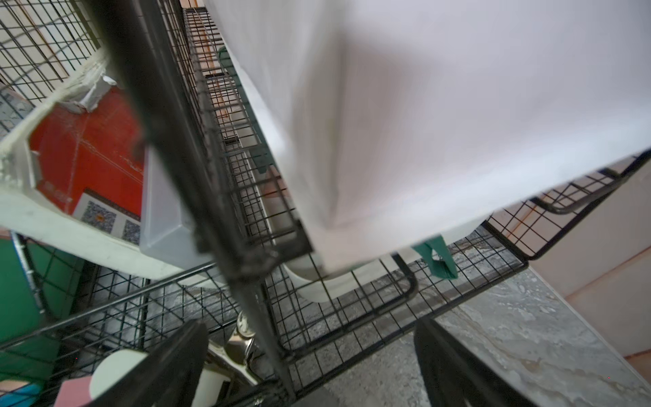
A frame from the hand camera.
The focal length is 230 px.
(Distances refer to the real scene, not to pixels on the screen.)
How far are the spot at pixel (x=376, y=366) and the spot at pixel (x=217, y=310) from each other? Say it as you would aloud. twelve centimetres
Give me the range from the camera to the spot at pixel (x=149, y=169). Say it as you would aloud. fourteen centimetres
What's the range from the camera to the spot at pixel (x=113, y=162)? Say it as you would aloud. fourteen centimetres
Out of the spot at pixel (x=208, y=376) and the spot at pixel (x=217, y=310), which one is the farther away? the spot at pixel (x=217, y=310)
